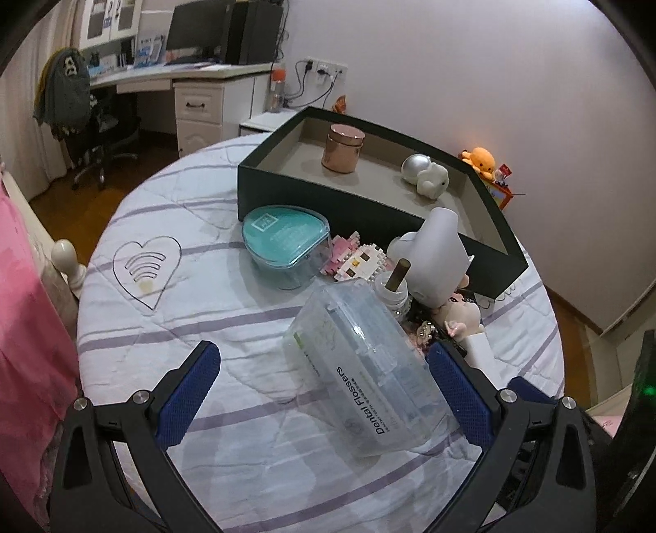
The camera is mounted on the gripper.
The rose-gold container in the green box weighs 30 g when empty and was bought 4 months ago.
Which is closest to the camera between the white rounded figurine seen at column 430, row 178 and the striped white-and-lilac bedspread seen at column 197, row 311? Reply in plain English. Should be the striped white-and-lilac bedspread.
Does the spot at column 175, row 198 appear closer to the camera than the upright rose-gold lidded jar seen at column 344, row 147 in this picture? yes
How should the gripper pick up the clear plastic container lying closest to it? Grip it gently by its opposite sides, because thin clear plastic can bend or crack if squeezed hard.
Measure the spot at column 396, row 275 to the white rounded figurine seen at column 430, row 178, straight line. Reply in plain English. Close to 22.4 cm.
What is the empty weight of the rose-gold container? 30 g
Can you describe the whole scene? A round table covered with a white cloth with purple-grey stripes holds an open dark green box, clear plastic containers and a clutter of small items. A gripper with blue pads reaches in from the bottom of the picture. Behind the table are a white desk with a monitor, an office chair with a jacket on it, and a plain pale wall.
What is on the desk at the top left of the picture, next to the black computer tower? It is a dark computer monitor.
